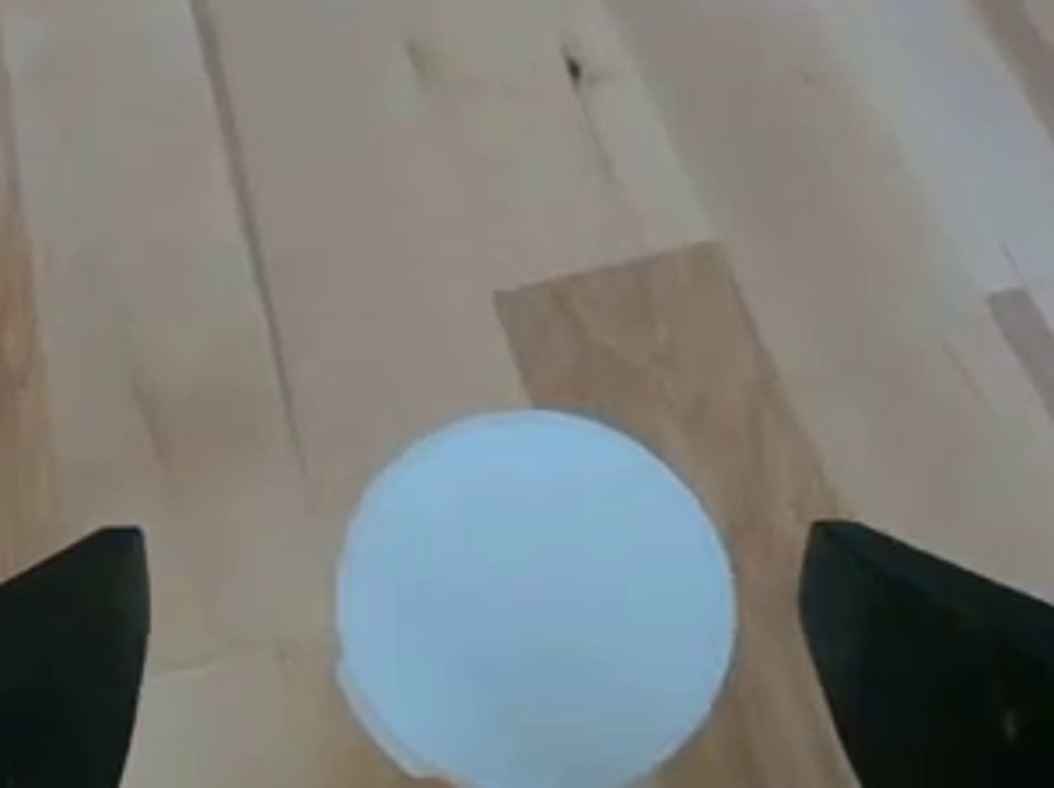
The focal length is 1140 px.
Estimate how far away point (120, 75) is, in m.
0.253
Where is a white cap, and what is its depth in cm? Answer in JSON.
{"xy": [534, 600], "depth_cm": 12.8}
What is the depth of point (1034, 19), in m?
0.247
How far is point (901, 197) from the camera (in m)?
0.228
